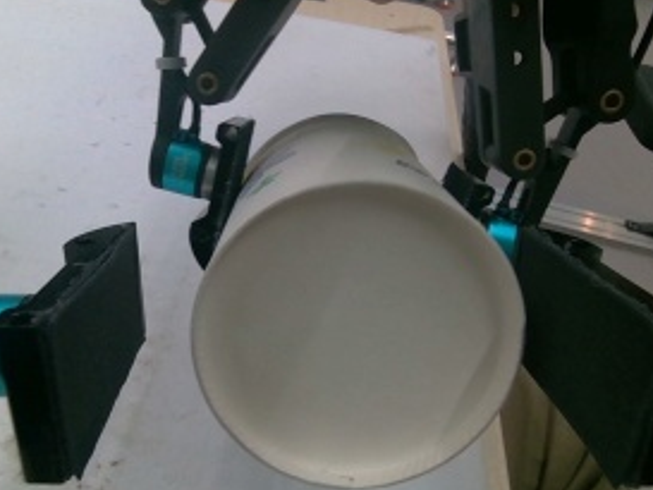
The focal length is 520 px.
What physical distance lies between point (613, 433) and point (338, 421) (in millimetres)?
39

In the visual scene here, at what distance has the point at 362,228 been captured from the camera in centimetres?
7.4

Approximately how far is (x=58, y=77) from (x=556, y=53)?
32.7 cm

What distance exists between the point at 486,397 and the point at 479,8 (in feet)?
0.30

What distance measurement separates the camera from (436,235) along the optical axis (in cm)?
7.4

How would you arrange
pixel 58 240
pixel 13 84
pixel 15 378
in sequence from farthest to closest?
pixel 13 84 → pixel 58 240 → pixel 15 378

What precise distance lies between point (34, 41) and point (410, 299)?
0.41m

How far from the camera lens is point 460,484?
0.690 feet

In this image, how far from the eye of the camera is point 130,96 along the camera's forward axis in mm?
342

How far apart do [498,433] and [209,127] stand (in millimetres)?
241

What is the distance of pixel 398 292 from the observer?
77 mm

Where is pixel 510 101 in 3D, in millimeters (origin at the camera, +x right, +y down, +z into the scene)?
(43, -34, 128)

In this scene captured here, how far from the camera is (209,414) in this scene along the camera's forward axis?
0.21m

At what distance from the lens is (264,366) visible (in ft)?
0.26

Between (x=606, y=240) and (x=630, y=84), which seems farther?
(x=606, y=240)

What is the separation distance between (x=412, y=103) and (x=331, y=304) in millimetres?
342

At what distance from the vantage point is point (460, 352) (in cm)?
8.0

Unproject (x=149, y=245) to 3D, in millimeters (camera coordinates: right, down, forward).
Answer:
(-92, 0, 262)

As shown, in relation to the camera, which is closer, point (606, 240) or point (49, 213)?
point (49, 213)

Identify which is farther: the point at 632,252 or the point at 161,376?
the point at 632,252

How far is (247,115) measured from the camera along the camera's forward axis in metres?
0.35

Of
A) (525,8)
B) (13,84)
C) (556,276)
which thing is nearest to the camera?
(556,276)

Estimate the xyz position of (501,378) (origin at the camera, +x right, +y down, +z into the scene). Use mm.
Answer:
(26, 20, 81)
